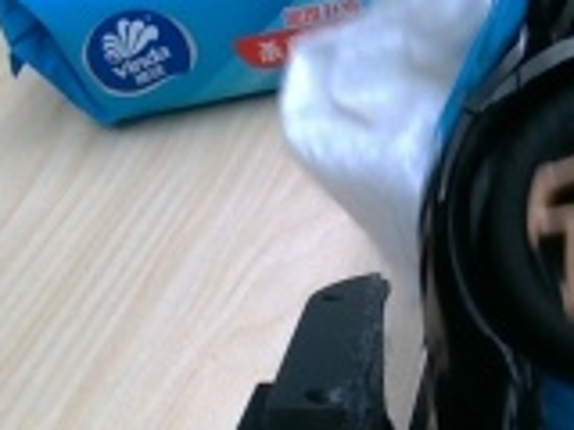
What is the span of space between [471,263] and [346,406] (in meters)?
0.020

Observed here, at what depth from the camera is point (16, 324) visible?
25.6cm

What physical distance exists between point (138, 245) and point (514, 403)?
20.6 centimetres

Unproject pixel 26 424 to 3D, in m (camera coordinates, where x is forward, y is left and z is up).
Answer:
(0.230, 0.071, -0.059)

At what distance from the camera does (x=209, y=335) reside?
0.232 meters

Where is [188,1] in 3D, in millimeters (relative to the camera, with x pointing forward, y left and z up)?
(261, 29, 66)

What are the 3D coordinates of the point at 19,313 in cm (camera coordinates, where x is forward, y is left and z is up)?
(25.8, 8.1, -3.1)

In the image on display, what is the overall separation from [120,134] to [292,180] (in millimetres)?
75

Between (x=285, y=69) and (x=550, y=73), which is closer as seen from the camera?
(x=550, y=73)

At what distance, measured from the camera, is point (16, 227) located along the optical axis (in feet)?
0.933

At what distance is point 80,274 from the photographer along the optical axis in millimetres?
262

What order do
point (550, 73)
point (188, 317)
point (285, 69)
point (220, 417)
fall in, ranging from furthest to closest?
point (285, 69) > point (188, 317) > point (220, 417) > point (550, 73)

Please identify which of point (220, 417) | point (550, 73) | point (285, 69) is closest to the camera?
point (550, 73)

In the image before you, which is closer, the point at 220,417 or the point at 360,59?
the point at 360,59

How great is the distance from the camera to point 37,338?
0.250 meters

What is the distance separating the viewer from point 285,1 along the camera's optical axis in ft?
0.853

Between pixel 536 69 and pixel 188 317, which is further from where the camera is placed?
pixel 188 317

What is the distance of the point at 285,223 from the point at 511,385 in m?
0.185

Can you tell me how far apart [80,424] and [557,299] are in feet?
0.606

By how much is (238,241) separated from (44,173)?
0.283ft

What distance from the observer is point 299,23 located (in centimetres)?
26.4

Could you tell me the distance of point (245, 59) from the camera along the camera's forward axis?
274 mm

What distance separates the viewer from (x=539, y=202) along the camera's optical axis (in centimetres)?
6.8
